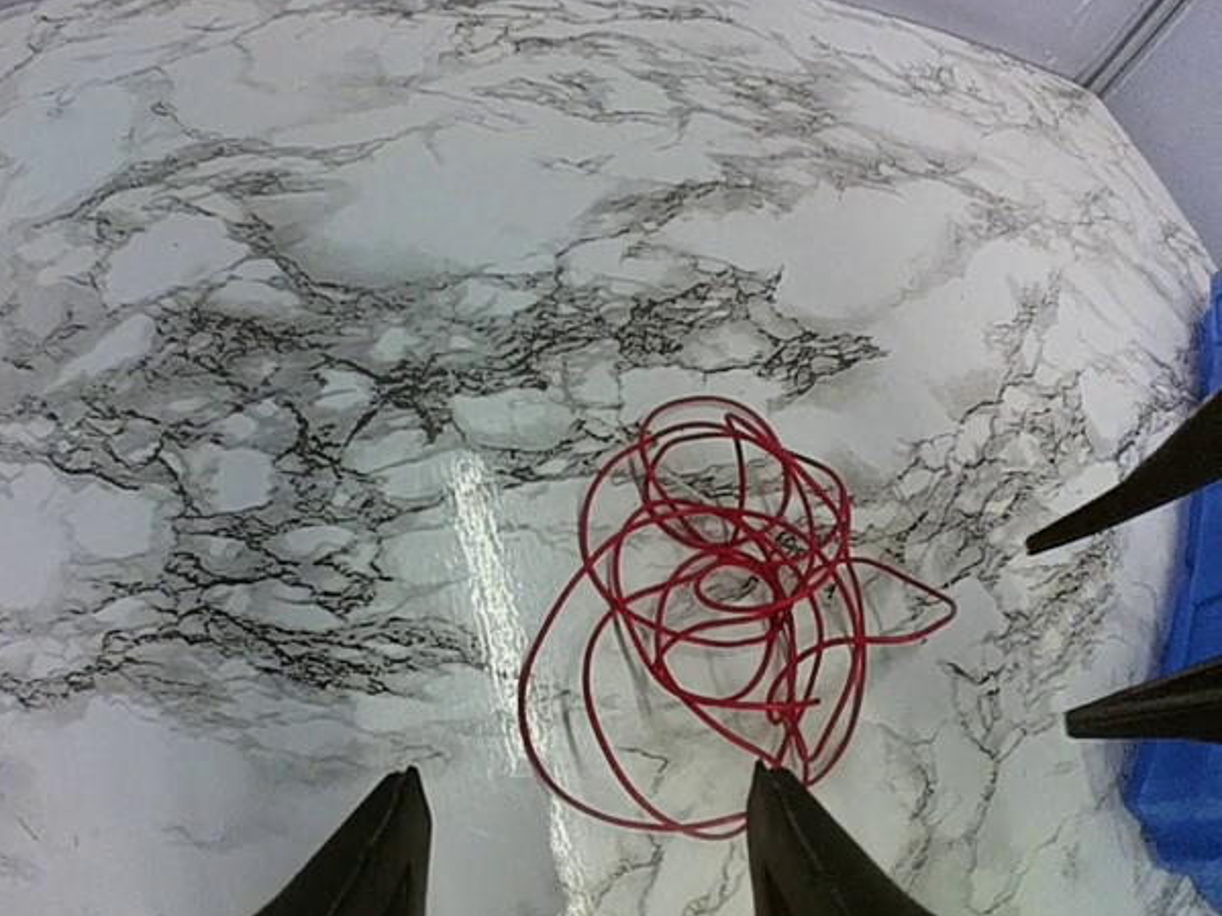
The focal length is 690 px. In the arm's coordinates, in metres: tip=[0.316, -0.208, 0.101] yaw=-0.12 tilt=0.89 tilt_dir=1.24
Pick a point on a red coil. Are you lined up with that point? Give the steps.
Red coil: pixel (761, 537)
Going straight down, the gripper lands at: (509, 780)
Error right in the image ≈ 0.084 m
Error up in the image ≈ 0.076 m
Image right, in the arm's axes = (cos(yaw), sin(yaw)) = (cos(-0.12), sin(-0.12)) = (0.993, -0.120)
Image up, in the arm's axes = (-sin(yaw), cos(yaw)) = (0.120, 0.993)
Move = error right × image right + error up × image up = 0.084 × (0.993, -0.120) + 0.076 × (0.120, 0.993) = (0.093, 0.065) m
Goal = tip + move = (0.316, -0.208) + (0.093, 0.065) = (0.409, -0.143) m
Length of the move = √(0.093² + 0.065²) = 0.113 m
Lined up (within 0.02 m)? 0.113 ≥ 0.02, so no
